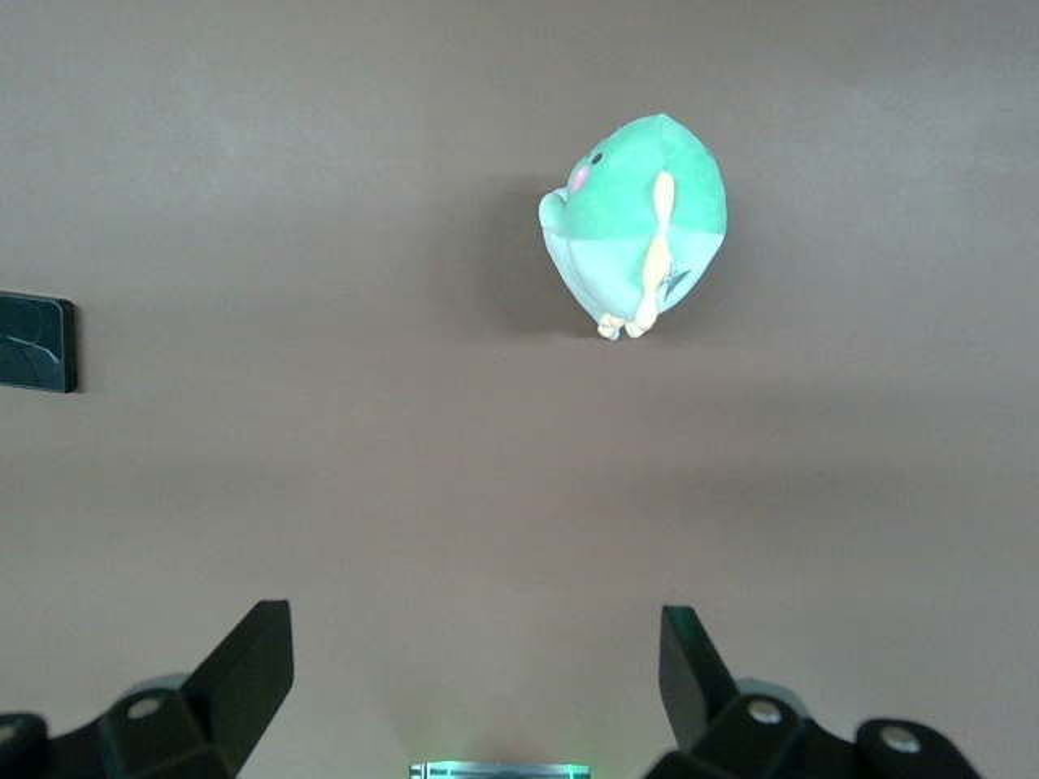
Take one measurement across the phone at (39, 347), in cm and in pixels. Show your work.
Actual span ~ 8.3 cm
Opposite edges: (39, 296), (39, 388)
Span in the image = 388 - 296 = 92 px
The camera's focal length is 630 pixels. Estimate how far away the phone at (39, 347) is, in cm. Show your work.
Distance = focal length * actual span / span in the image = 630 * 8.3 / 92 = 56.8 cm
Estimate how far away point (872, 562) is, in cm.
61.8
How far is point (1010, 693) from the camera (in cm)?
65.0
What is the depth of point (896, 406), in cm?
58.3
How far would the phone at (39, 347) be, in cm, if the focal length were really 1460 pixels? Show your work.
Distance = focal length * actual span / span in the image = 1460 * 8.3 / 92 = 131.7 cm
